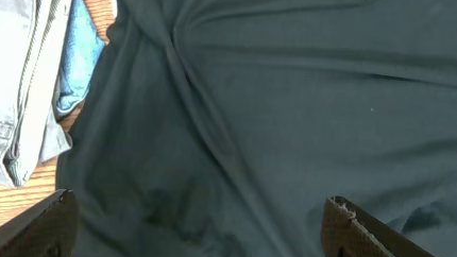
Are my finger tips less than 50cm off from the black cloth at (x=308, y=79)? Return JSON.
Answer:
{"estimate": true}
